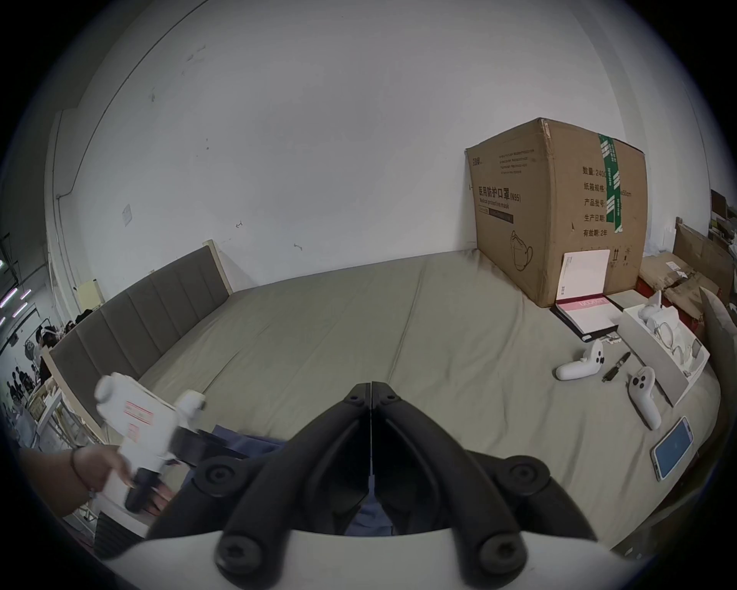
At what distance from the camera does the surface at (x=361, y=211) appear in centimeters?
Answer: It's roughly 102.4 centimeters from the lens.
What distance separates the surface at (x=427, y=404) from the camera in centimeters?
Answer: Maybe 34.3 centimeters.
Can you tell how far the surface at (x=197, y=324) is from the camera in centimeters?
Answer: It's 92.4 centimeters away.
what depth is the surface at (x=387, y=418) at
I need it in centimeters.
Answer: Estimated at 7.7 centimeters.
